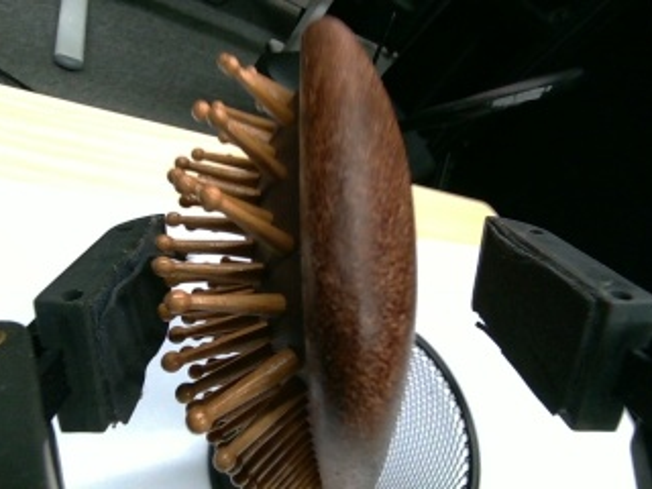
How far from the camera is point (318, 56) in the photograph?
62mm

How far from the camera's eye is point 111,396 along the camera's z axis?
72mm

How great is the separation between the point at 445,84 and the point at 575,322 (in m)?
1.43

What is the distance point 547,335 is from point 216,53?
1692 millimetres

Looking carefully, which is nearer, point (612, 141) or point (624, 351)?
point (624, 351)

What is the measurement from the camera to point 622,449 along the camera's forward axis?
1.496ft

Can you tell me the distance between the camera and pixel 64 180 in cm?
27.0

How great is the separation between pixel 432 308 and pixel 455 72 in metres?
1.15

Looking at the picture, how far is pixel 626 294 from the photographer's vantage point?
7.3cm

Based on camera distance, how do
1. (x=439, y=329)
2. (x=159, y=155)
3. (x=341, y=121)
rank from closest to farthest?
(x=341, y=121) → (x=159, y=155) → (x=439, y=329)

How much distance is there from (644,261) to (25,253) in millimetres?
1207

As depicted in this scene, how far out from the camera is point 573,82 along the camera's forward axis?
0.72m

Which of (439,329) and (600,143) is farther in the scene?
(600,143)

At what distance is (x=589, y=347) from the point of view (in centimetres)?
7.4

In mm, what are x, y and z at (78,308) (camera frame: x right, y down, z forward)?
(-39, 10, 66)

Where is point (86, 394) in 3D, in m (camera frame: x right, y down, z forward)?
(-0.039, 0.025, 0.069)

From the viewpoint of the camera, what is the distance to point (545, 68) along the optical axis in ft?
4.09

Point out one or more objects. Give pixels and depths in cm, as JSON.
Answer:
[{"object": "wooden paddle hairbrush", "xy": [343, 253], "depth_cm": 5.1}, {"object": "cup", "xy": [432, 428], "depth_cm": 20.9}]
